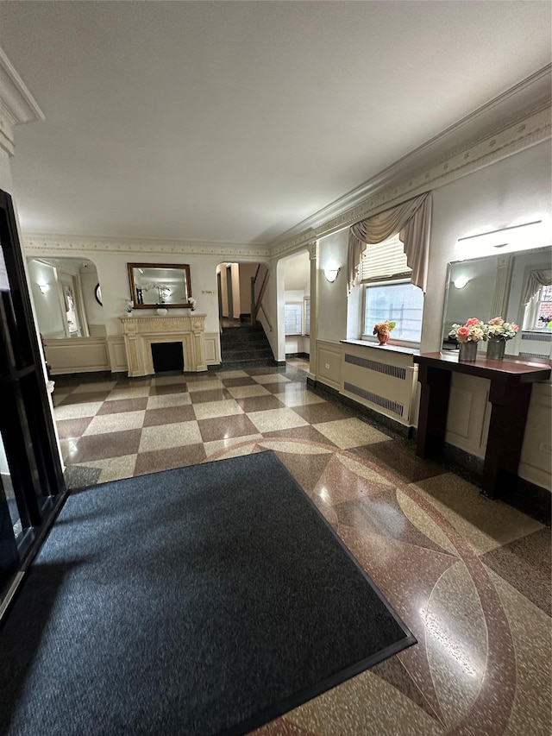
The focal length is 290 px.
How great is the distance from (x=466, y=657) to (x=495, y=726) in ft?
0.66

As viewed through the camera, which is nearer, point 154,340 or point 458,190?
point 458,190

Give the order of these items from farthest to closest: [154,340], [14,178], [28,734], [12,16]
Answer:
[154,340] → [14,178] → [12,16] → [28,734]

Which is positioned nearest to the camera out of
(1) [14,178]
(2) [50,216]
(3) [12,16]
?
(3) [12,16]

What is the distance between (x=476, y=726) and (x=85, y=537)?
86.7 inches

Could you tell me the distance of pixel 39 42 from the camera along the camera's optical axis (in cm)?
153

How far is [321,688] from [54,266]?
825cm

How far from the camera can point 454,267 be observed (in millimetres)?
2654

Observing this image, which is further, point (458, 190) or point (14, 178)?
point (14, 178)

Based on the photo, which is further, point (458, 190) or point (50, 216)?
point (50, 216)

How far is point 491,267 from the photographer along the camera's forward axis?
2.38 metres

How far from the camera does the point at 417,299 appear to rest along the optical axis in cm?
343

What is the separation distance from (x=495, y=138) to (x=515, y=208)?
1.90 feet

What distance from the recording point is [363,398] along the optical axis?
4.02m

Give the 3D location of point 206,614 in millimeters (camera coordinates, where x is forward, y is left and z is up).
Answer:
(1415, 343, -1219)

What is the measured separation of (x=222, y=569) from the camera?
5.48 feet

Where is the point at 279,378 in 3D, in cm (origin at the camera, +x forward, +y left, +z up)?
(601, -8, -22)

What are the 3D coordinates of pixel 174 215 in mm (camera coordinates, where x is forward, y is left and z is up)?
(4496, 1592, 2398)

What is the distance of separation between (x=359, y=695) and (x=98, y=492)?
2.23m

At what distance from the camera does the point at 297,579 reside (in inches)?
63.0

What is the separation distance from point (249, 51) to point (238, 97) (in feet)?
1.26

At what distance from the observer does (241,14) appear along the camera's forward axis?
4.55ft

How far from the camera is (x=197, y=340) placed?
6609 mm
